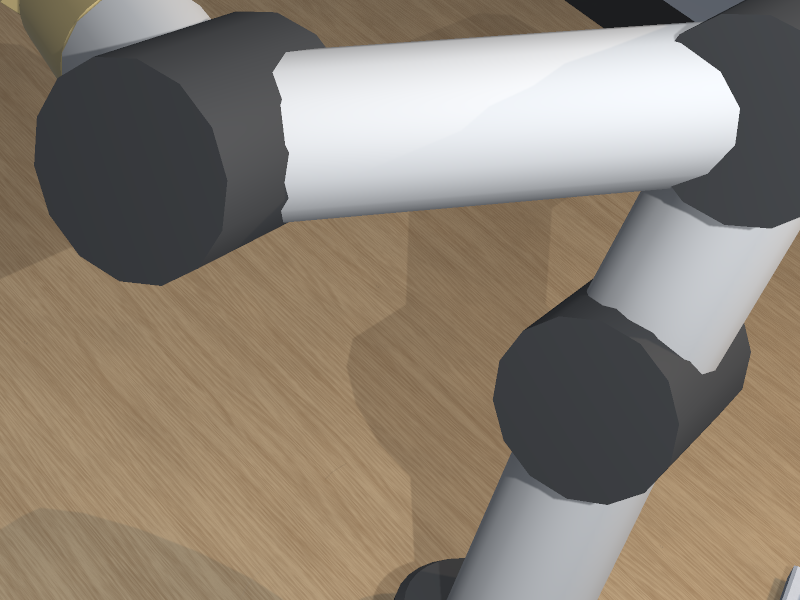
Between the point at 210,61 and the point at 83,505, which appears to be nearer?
the point at 210,61

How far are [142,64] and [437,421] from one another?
50.8 centimetres

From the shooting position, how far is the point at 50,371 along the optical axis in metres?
1.060

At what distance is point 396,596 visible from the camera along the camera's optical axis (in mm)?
938

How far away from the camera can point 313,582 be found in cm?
97.7

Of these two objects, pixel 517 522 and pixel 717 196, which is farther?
pixel 517 522

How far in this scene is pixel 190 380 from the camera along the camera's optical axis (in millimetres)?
1097

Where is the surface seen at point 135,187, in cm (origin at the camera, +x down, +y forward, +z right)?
(-4.2, 69.6, -9.8)

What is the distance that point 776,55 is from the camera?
732 millimetres

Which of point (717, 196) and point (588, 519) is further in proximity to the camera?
point (588, 519)

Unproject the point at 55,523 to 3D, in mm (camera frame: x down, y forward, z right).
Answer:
(113, 951, -174)

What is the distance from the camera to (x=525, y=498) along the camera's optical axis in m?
0.871

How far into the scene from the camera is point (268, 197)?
0.706 metres

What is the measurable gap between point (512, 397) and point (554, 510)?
2.45 inches

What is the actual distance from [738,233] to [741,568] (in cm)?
38.9

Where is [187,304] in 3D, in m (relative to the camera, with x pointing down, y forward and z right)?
(0.003, 1.166, -0.132)

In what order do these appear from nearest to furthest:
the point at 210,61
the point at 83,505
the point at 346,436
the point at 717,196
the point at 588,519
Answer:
the point at 210,61
the point at 717,196
the point at 588,519
the point at 83,505
the point at 346,436

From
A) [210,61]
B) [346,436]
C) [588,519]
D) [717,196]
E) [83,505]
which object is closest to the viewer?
[210,61]

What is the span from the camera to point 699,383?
82.5 cm

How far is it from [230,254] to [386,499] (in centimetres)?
24.8

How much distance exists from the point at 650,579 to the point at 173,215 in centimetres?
48.7

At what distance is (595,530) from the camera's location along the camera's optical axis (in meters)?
0.866

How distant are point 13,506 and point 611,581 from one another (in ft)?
1.112
